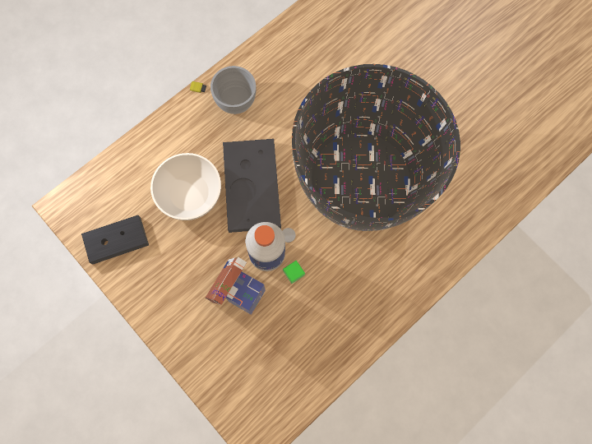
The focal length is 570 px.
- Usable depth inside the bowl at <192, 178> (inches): 1.4 inches
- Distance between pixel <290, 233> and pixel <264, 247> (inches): 5.2 inches
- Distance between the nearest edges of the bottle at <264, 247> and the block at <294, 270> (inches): 0.4 inches
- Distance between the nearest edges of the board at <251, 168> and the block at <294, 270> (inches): 2.6 inches
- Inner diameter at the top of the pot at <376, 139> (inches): 9.5 inches
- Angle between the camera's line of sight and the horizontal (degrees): 75°
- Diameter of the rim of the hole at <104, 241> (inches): 0.5 inches
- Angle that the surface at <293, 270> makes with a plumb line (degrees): 90°
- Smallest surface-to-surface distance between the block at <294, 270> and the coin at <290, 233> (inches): 1.5 inches
